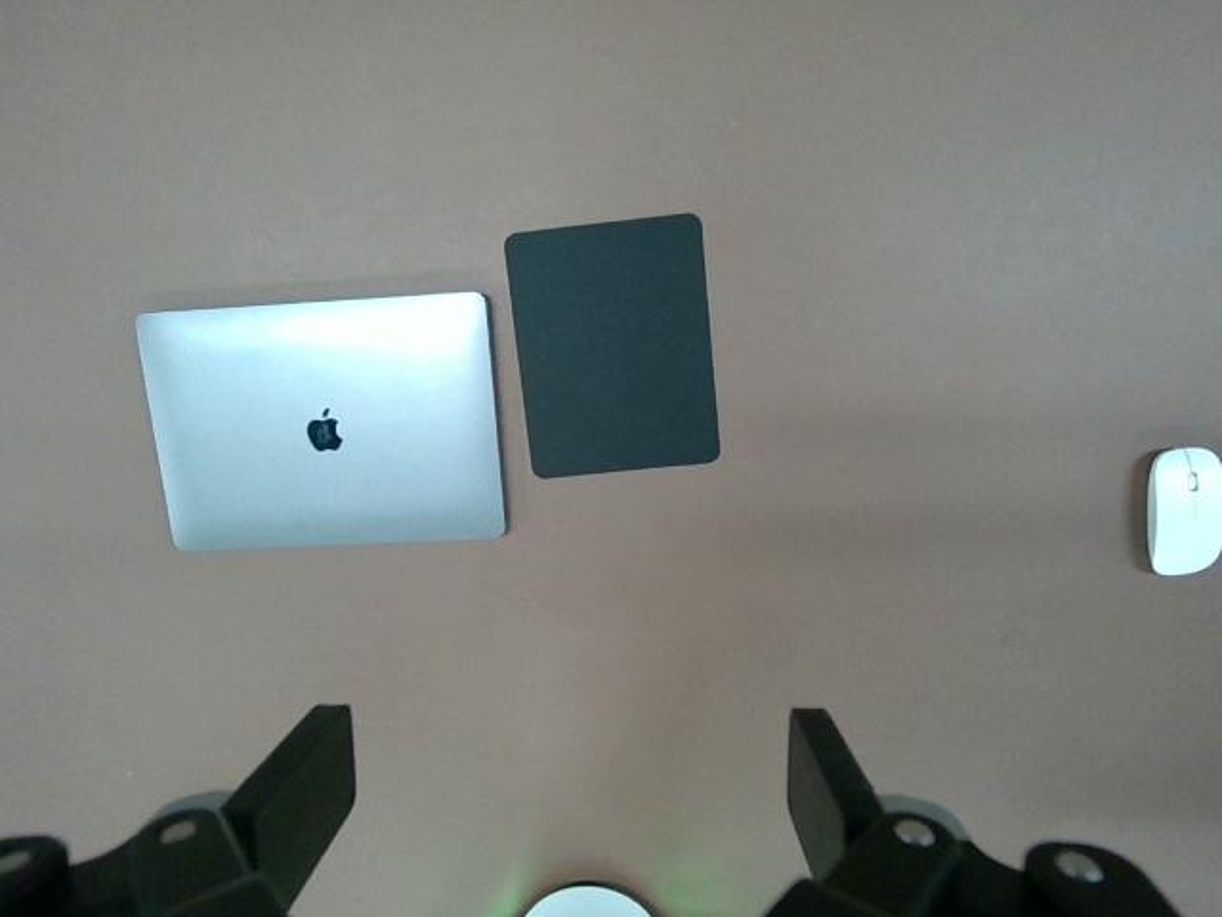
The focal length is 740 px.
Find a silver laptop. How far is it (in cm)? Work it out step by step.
Pixel: (316, 421)
Opposite edges: (155, 435), (494, 414)
Size in the image = sqrt((494 - 155)**2 + (435 - 414)**2) = 340 px
Real size ~ 30.3 cm
Depth = focal length * real size / size in the image = 740 * 30.3 / 340 = 65.9 cm
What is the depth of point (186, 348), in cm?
63.0
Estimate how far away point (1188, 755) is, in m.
0.68
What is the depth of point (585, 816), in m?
0.71
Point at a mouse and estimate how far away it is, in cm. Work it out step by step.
Pixel: (1186, 476)
Opposite edges: (1184, 447), (1184, 574)
Size in the image = 574 - 447 = 127 px
Real size ~ 11.1 cm
Depth = focal length * real size / size in the image = 740 * 11.1 / 127 = 64.7 cm
